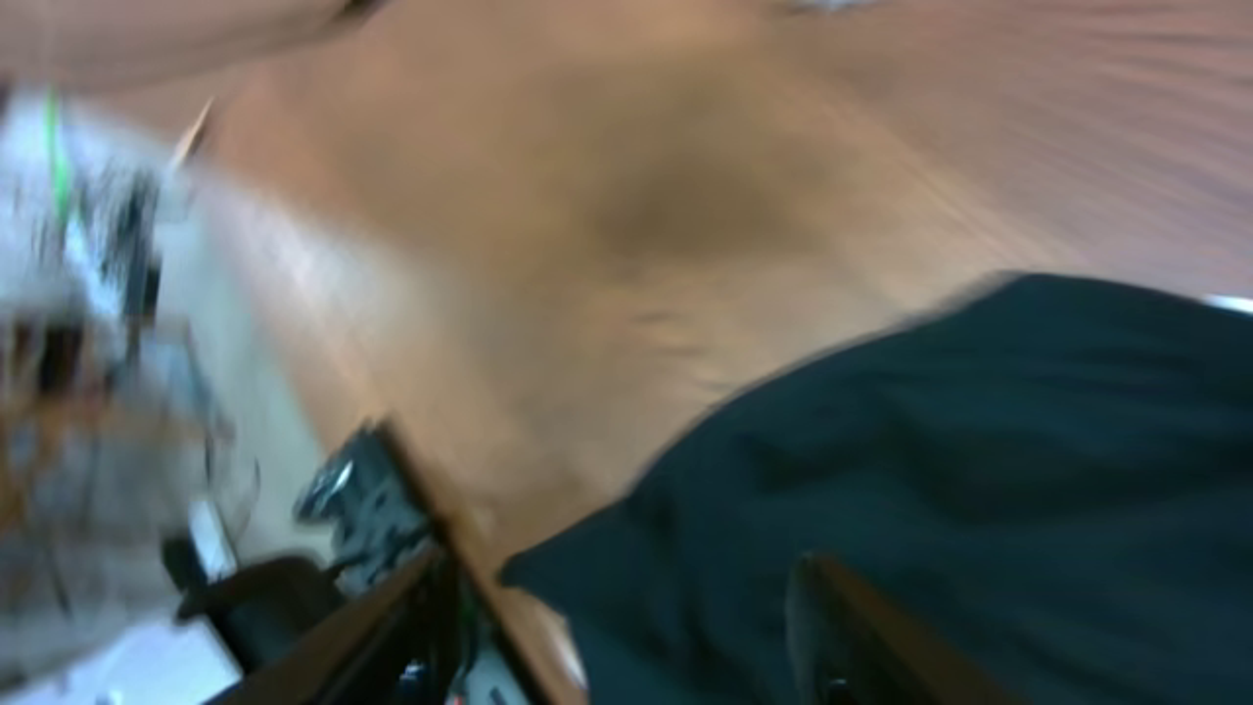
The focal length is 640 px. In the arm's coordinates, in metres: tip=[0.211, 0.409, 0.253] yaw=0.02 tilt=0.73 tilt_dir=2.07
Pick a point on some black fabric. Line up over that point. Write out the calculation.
Black fabric: pixel (1003, 453)
Going straight down, the gripper lands at: (812, 512)
Offset right in the picture: about 0.090 m
Offset up in the picture: about 0.029 m
Picture right, in the arm's axes = (cos(yaw), sin(yaw)) = (cos(0.02), sin(0.02)) = (1.000, 0.020)
Picture up, in the arm's axes = (-sin(yaw), cos(yaw)) = (-0.020, 1.000)
Move = offset right * picture right + offset up * picture up = 0.090 * (1.000, 0.020) + 0.029 * (-0.020, 1.000) = (0.089, 0.031) m
New position = tip + move = (0.211, 0.409) + (0.089, 0.031) = (0.300, 0.440) m
Distance to move = sqrt(0.089^2 + 0.031^2) = 0.094 m
Already lined up (within 0.02 m)? 0.094 >= 0.02, so no
